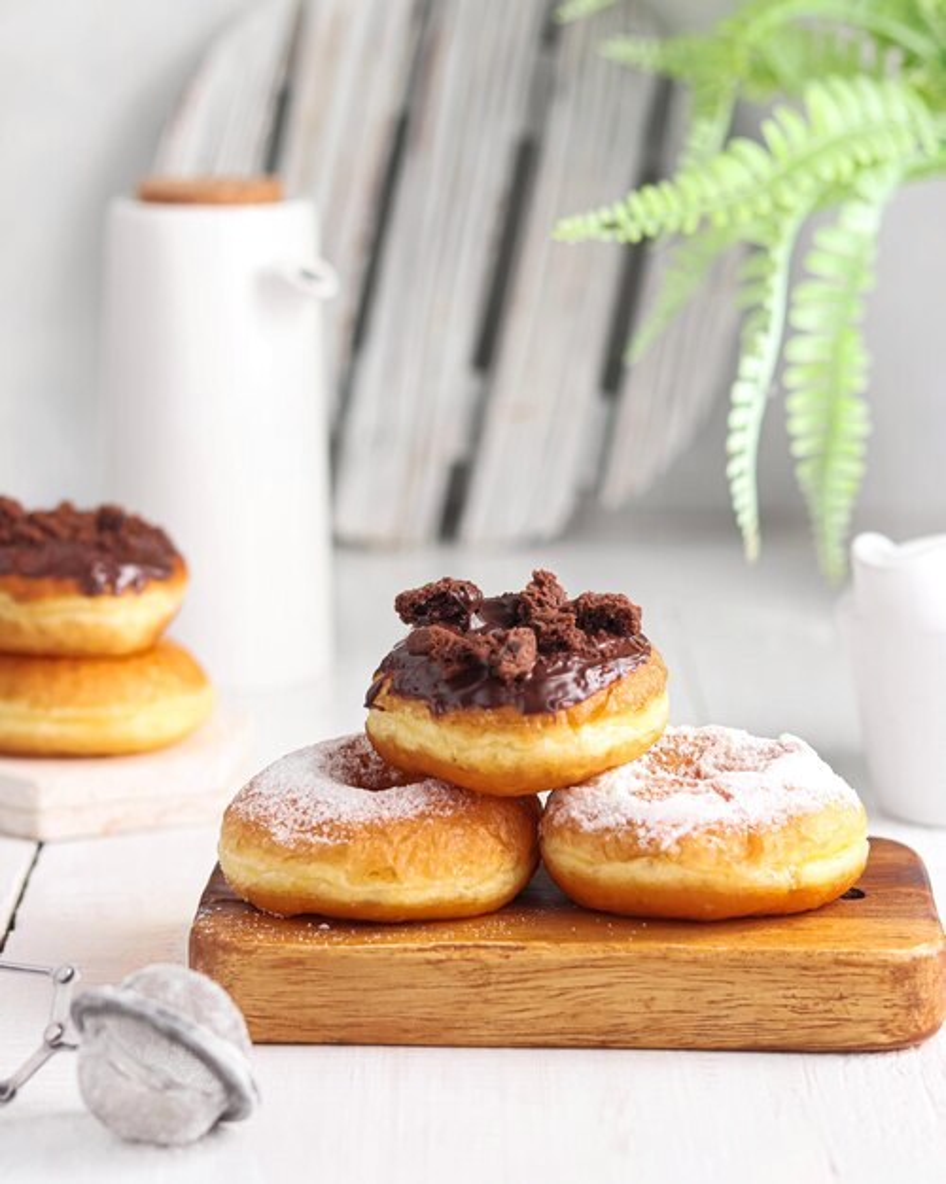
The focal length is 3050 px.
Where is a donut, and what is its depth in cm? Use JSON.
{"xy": [371, 840], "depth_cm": 85.5}
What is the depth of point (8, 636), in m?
1.040
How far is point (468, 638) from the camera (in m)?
0.870
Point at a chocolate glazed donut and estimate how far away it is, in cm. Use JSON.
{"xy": [515, 687], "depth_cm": 85.7}
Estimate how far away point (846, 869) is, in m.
0.865
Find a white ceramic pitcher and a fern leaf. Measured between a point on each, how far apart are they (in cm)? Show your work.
White ceramic pitcher: at (227, 422), depth ~ 120.9 cm
Fern leaf: at (831, 369), depth ~ 111.2 cm
Difference in the image plane ~ 22.8 cm
Depth difference = 120.9 - 111.2 = 9.7 cm
Distance = sqrt(difference in the image plane**2 + depth difference**2) = sqrt(22.8**2 + 9.7**2) = 24.8 cm
